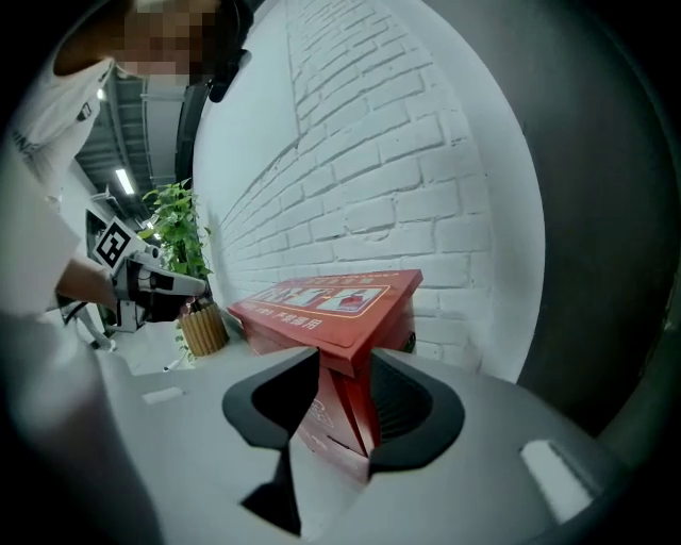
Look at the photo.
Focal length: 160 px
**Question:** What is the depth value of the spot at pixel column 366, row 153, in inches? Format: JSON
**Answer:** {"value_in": 10.8}

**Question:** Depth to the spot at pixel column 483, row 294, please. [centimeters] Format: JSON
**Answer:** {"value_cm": 20.3}

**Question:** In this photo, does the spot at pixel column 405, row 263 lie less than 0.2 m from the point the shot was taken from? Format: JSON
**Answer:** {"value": false}

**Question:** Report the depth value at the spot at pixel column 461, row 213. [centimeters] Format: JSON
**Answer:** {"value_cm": 20.3}

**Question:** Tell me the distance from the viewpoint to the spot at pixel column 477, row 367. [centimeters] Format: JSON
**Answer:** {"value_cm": 22.2}

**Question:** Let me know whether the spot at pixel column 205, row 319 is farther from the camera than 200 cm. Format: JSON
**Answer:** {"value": false}

